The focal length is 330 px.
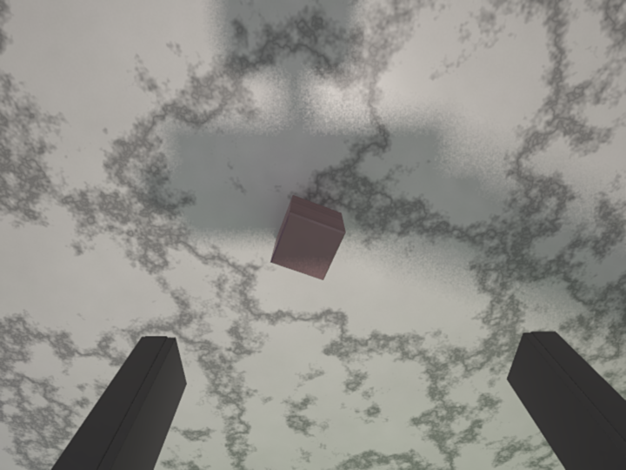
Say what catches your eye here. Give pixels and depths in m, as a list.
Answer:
- cube (308, 238): 0.149 m

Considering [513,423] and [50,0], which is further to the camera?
[513,423]

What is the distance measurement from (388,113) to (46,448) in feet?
1.095

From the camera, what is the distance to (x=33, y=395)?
0.227 metres

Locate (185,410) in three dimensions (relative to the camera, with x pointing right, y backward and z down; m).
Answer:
(-0.089, -0.233, 0.123)

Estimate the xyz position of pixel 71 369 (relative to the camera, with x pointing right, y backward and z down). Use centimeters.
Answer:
(-15.8, -21.7, 8.8)

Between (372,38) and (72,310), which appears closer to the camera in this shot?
(372,38)

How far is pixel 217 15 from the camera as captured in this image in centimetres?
13.7

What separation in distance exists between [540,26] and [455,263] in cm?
11.4

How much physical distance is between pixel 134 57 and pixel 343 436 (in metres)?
0.265

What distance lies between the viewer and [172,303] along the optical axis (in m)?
0.196

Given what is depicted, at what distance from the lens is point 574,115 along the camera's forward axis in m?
0.153

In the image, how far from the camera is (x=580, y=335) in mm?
205

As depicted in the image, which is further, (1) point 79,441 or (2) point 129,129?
(2) point 129,129

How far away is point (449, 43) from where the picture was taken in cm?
14.1

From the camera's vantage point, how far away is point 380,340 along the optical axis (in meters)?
0.207

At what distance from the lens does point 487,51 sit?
0.468 ft

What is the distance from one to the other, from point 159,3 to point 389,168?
0.397ft
